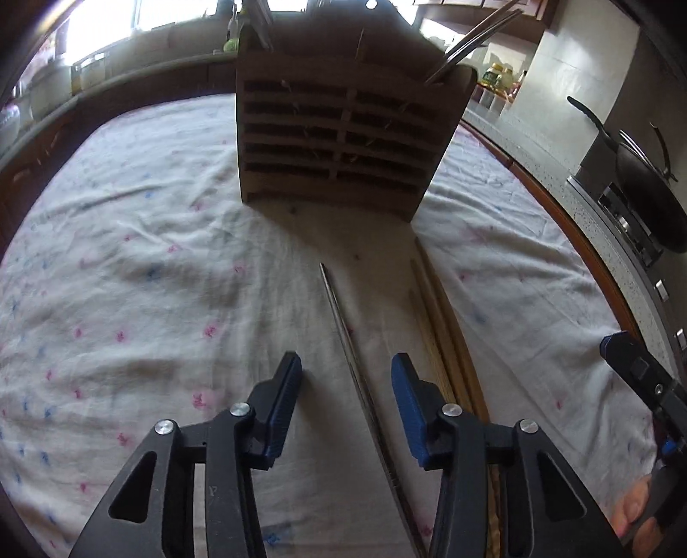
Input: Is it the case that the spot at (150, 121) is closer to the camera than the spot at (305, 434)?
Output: nope
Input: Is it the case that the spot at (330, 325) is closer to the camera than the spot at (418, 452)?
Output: nope
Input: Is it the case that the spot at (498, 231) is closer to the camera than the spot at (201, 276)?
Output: nope
